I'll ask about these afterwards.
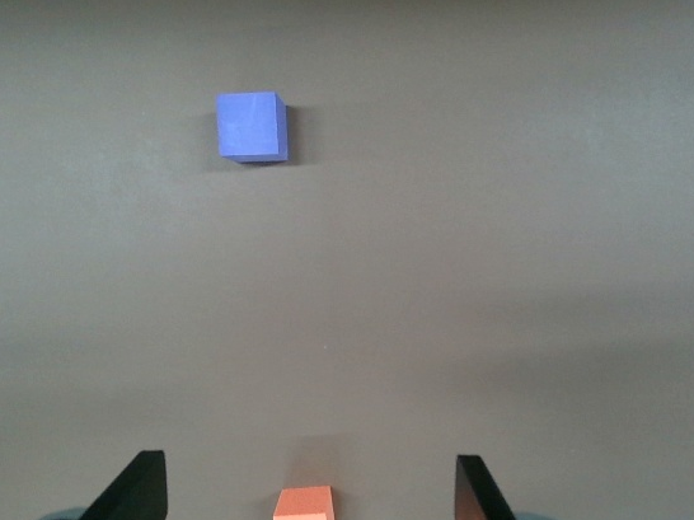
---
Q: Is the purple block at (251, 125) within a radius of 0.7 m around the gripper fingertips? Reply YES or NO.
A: YES
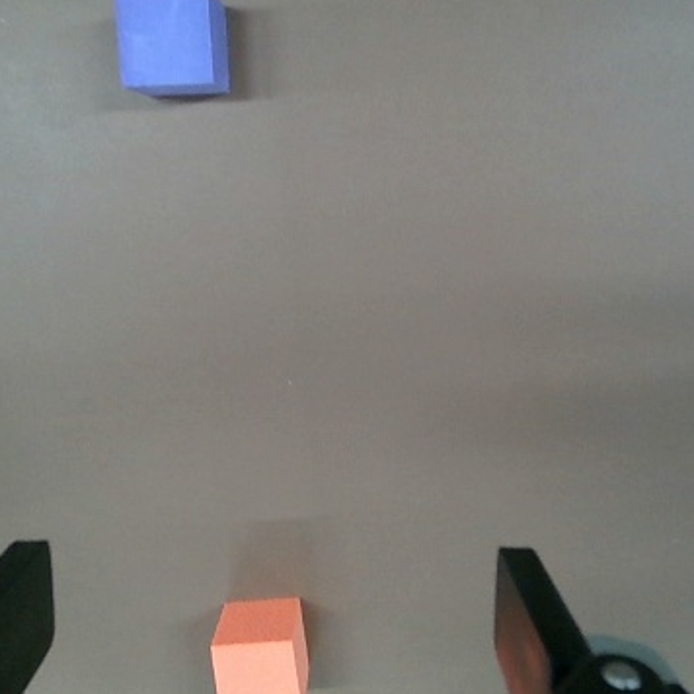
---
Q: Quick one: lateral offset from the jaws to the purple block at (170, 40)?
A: left 0.086 m
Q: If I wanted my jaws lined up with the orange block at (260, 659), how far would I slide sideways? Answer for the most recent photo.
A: left 0.036 m
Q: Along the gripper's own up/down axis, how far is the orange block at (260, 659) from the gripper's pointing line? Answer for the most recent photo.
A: down 0.250 m
